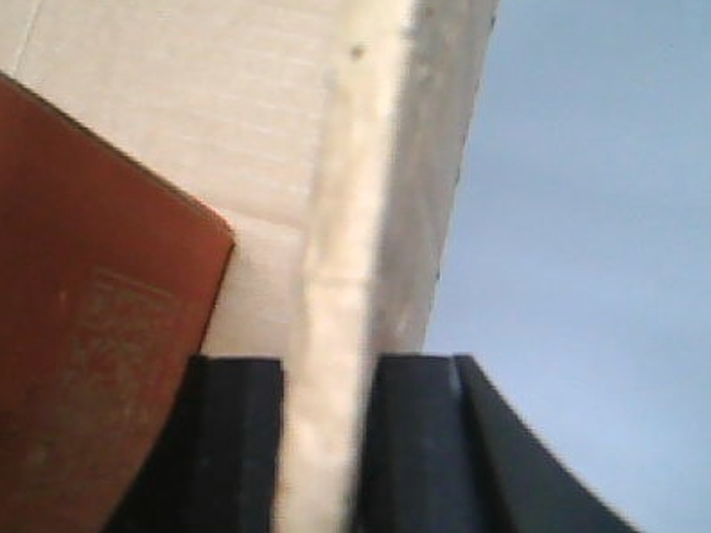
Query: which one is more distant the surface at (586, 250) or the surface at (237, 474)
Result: Ranking the surface at (586, 250) and the surface at (237, 474) by depth, the farther comes out as the surface at (586, 250).
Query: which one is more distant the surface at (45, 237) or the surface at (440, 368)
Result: Ranking the surface at (45, 237) and the surface at (440, 368) by depth, the farther comes out as the surface at (45, 237).
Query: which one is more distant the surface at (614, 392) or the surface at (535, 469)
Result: Ranking the surface at (614, 392) and the surface at (535, 469) by depth, the farther comes out as the surface at (614, 392).
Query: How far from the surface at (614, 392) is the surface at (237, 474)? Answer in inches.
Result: The surface at (237, 474) and the surface at (614, 392) sit about 41.5 in from each other.
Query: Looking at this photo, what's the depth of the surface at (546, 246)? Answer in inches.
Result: The depth of the surface at (546, 246) is 47.6 in.
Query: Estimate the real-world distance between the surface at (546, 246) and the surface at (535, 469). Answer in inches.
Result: Straight-line distance, the surface at (546, 246) to the surface at (535, 469): 45.1 in.
